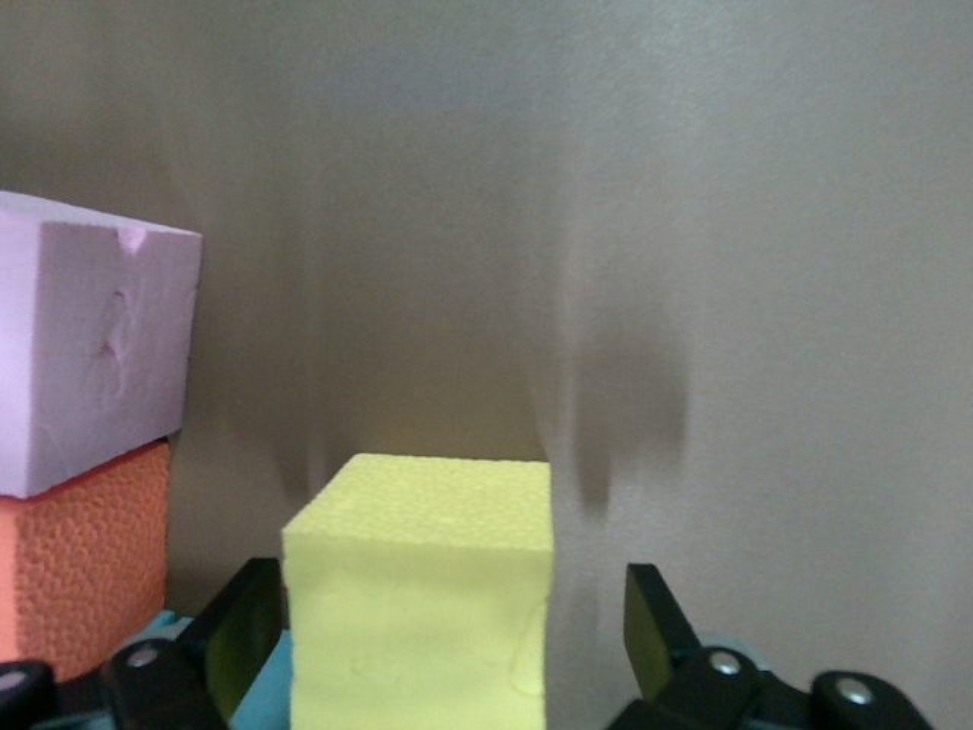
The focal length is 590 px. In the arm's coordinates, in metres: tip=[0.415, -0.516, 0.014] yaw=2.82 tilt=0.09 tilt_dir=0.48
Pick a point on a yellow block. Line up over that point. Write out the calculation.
Yellow block: at (417, 561)
Spot straight below the gripper: (454, 594)
Gap right in the image ≈ -0.002 m
Gap up in the image ≈ 0.029 m
Image right, in the arm's axes = (cos(yaw), sin(yaw)) = (cos(2.82), sin(2.82)) = (-0.949, 0.316)
Image up, in the arm's axes = (-sin(yaw), cos(yaw)) = (-0.316, -0.949)
Move = gap right * image right + gap up * image up = -0.002 * (-0.949, 0.316) + 0.029 * (-0.316, -0.949) = (-0.007, -0.028) m
Goal = tip + move = (0.415, -0.516) + (-0.007, -0.028) = (0.408, -0.544) m
Length of the move = sqrt((-0.007)^2 + (-0.028)^2) = 0.029 m
Lined up to begin with (within 0.02 m)? 0.029 >= 0.02, so no
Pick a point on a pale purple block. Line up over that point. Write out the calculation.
Pale purple block: at (96, 285)
Spot straight below the gripper: (454, 594)
Gap right in the image ≈ -0.081 m
Gap up in the image ≈ 0.087 m
Image right, in the arm's axes = (cos(yaw), sin(yaw)) = (cos(2.82), sin(2.82)) = (-0.949, 0.316)
Image up, in the arm's axes = (-sin(yaw), cos(yaw)) = (-0.316, -0.949)
Move = gap right * image right + gap up * image up = -0.081 * (-0.949, 0.316) + 0.087 * (-0.316, -0.949) = (0.049, -0.108) m
Goal = tip + move = (0.415, -0.516) + (0.049, -0.108) = (0.464, -0.624) m
Length of the move = sqrt(0.049^2 + (-0.108)^2) = 0.119 m
Lined up to begin with (within 0.02 m)? 0.119 >= 0.02, so no
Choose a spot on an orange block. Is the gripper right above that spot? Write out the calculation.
Orange block: at (82, 546)
Spot straight below the gripper: (454, 594)
Gap right in the image ≈ -0.096 m
Gap up in the image ≈ 0.019 m
Image right, in the arm's axes = (cos(yaw), sin(yaw)) = (cos(2.82), sin(2.82)) = (-0.949, 0.316)
Image up, in the arm's axes = (-sin(yaw), cos(yaw)) = (-0.316, -0.949)
Move = gap right * image right + gap up * image up = -0.096 * (-0.949, 0.316) + 0.019 * (-0.316, -0.949) = (0.085, -0.048) m
Goal = tip + move = (0.415, -0.516) + (0.085, -0.048) = (0.500, -0.564) m
Length of the move = sqrt(0.085^2 + (-0.048)^2) = 0.098 m
Lined up (within 0.02 m)? 0.098 >= 0.02, so no
